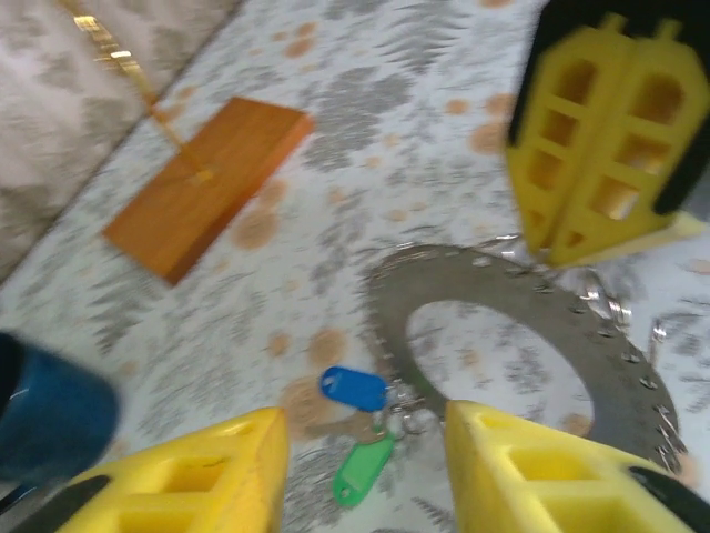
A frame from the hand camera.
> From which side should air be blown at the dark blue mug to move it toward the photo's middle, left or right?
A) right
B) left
B
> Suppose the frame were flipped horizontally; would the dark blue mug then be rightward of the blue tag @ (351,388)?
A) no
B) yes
B
